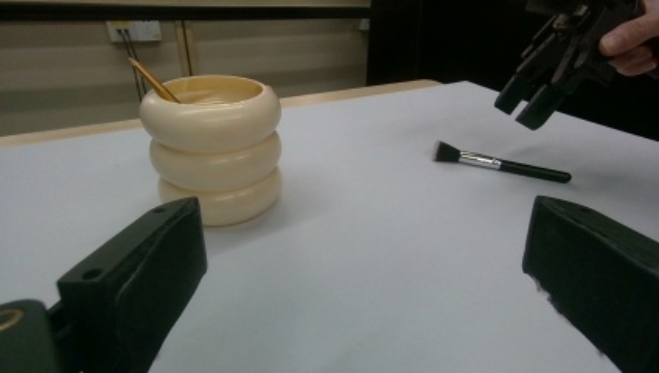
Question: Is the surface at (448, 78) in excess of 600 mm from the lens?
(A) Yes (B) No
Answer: (A)

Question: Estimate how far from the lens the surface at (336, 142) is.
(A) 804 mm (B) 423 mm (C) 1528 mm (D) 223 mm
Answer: (B)

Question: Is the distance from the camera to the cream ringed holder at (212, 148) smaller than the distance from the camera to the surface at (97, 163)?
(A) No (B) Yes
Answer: (B)

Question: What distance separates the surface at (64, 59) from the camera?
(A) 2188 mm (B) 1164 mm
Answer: (B)

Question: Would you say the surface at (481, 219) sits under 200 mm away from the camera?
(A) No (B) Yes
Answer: (A)

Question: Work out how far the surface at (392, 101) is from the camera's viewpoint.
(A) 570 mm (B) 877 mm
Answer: (A)

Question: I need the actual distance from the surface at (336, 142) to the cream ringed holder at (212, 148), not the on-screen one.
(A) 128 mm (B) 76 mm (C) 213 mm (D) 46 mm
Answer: (C)

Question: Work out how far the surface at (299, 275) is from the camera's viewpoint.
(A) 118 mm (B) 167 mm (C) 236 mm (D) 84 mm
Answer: (C)

